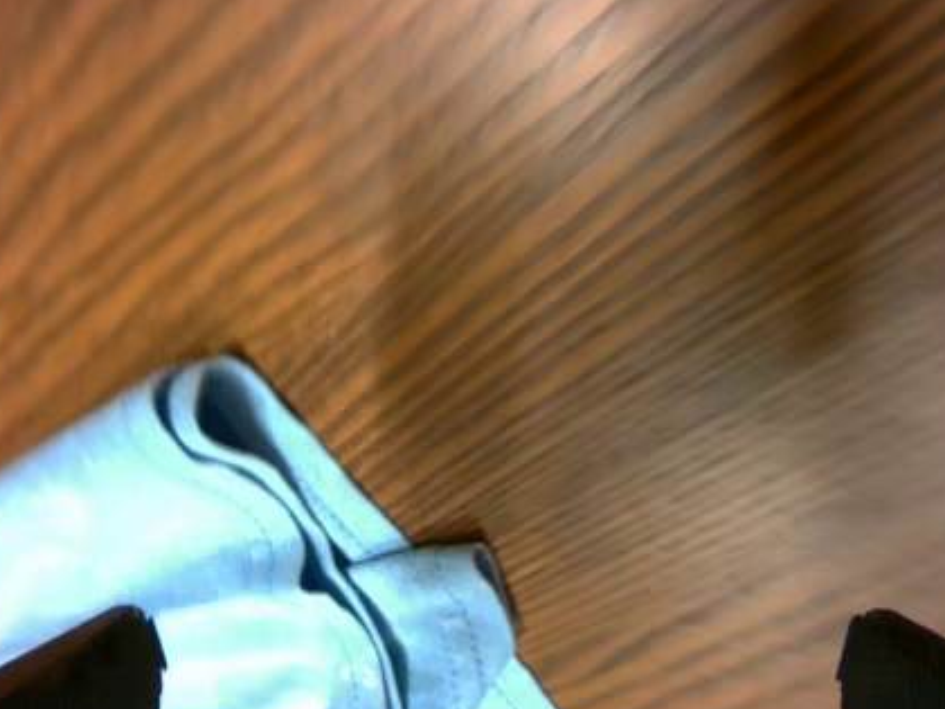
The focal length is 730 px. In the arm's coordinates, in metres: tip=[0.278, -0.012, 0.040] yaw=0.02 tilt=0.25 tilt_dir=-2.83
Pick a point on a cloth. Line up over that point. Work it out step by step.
Cloth: at (183, 514)
Spot straight below the gripper: (565, 433)
Offset right in the picture ≈ -0.089 m
Offset up in the picture ≈ -0.033 m
Picture right, in the arm's axes = (cos(yaw), sin(yaw)) = (cos(0.02), sin(0.02)) = (1.000, 0.020)
Picture up, in the arm's axes = (-sin(yaw), cos(yaw)) = (-0.020, 1.000)
Move = offset right × picture right + offset up × picture up = -0.089 × (1.000, 0.020) + (-0.033) × (-0.020, 1.000) = (-0.088, -0.035) m
New position = tip + move = (0.278, -0.012) + (-0.088, -0.035) = (0.190, -0.047) m
Distance to move = √((-0.088)² + (-0.035)²) = 0.095 m
Lined up to begin with (within 0.02 m)? 0.095 ≥ 0.02, so no
